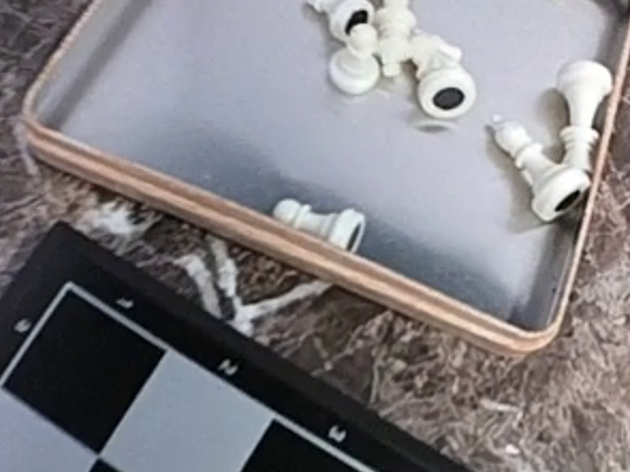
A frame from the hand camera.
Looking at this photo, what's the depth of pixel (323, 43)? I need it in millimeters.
around 239mm
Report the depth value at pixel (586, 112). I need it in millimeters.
around 226mm
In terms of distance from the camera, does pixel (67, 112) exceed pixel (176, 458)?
yep
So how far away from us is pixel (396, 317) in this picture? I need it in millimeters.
around 206mm
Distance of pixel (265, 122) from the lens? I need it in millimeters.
around 225mm
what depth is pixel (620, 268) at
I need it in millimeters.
around 220mm
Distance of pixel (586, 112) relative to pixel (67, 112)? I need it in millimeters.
around 164mm
